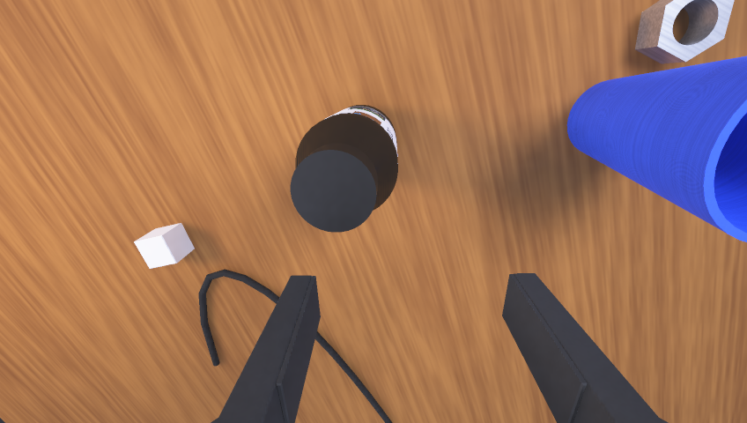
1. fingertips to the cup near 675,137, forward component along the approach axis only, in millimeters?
Something like 28 mm.
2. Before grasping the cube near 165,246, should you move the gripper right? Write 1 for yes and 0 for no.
0
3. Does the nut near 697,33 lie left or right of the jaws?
Right, no doubt.
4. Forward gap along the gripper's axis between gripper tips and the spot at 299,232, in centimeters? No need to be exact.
12 cm or so.
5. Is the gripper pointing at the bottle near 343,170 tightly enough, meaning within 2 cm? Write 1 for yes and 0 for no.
0
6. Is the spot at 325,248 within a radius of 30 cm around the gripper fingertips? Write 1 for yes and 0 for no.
1
